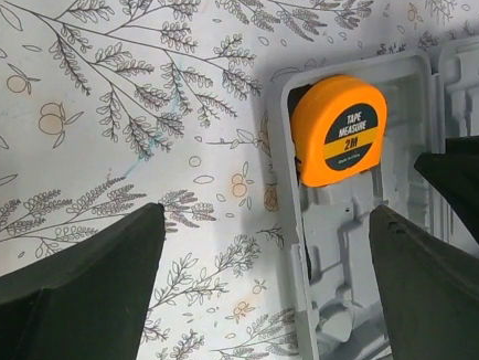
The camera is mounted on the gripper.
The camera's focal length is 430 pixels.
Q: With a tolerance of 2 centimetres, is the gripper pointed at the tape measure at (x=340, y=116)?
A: No.
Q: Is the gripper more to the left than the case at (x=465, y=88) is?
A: Yes.
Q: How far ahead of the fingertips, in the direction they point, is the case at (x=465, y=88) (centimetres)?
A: 15.8 centimetres.
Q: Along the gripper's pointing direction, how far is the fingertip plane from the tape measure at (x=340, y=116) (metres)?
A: 0.078 metres.
